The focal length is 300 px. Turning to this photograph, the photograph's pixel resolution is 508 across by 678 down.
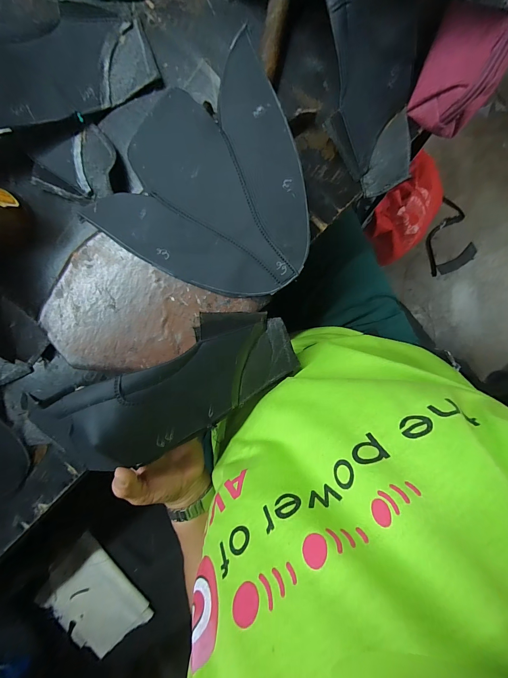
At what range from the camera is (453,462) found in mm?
171

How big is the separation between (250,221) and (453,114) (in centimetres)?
20.8

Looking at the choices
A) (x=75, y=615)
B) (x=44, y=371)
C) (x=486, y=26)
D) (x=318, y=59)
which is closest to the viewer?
(x=486, y=26)

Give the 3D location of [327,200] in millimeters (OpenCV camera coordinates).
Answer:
(80, -150, 325)

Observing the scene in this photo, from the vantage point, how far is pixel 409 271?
1.03m

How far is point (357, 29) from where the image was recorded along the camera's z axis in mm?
269

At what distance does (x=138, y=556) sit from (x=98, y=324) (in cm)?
59.6

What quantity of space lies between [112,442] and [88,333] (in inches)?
6.02

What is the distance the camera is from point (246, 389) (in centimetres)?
29.8

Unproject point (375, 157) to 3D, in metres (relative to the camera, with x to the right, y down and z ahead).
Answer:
(0.127, -0.189, 0.312)

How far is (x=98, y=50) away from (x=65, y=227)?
17.8cm

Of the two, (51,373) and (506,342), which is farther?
(506,342)

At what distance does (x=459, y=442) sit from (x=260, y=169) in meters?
0.28

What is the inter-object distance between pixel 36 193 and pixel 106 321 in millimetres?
161

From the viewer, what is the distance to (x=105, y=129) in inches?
12.60

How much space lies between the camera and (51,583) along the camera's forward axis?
70.5 cm

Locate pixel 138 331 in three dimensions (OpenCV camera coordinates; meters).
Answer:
(-0.131, -0.008, 0.339)

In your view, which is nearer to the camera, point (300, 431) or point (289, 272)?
point (300, 431)

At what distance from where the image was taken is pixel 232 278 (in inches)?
12.29

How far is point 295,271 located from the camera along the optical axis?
0.977 ft

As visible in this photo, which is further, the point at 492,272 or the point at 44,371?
the point at 492,272

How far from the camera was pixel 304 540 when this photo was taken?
0.624 feet

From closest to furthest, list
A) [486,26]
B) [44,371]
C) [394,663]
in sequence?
[394,663] < [486,26] < [44,371]
